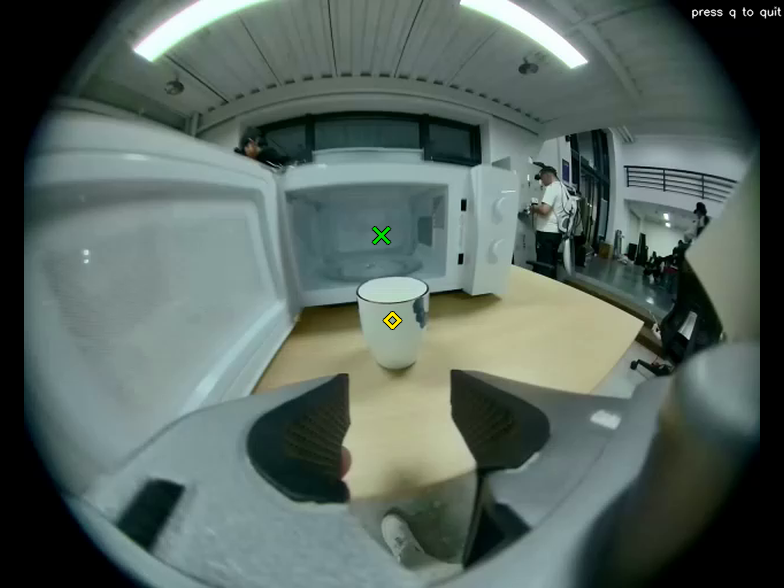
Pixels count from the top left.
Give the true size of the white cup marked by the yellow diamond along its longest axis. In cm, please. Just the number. 11.9
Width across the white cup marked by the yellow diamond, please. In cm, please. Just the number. 7.3
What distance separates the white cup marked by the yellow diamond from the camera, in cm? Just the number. 18.4
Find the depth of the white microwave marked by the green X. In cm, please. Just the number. 55.6
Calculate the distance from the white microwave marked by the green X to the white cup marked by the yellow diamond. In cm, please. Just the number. 43.4
